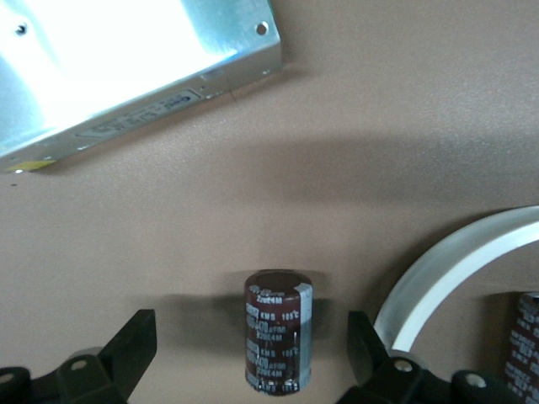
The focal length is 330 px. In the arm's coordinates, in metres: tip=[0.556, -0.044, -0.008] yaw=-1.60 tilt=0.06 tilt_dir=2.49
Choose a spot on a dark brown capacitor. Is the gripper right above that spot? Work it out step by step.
Dark brown capacitor: at (278, 337)
Going straight down, the gripper lands at: (251, 328)
Gap right in the image ≈ 0.014 m
Gap up in the image ≈ 0.013 m (measured parallel to the ground, though from here the point appears below the landing spot)
Image right, in the arm's axes = (cos(yaw), sin(yaw)) = (cos(-1.60), sin(-1.60)) = (-0.029, -1.000)
Image up, in the arm's axes = (-sin(yaw), cos(yaw)) = (1.000, -0.029)
Move = gap right · image right + gap up · image up = 0.014 · (-0.029, -1.000) + 0.013 · (1.000, -0.029) = (0.013, -0.014) m
Target = tip + move = (0.556, -0.044) + (0.013, -0.014) = (0.569, -0.058) m
Distance to move = √(0.013² + (-0.014)²) = 0.019 m
Lined up (within 0.02 m)? 0.019 < 0.02, so yes
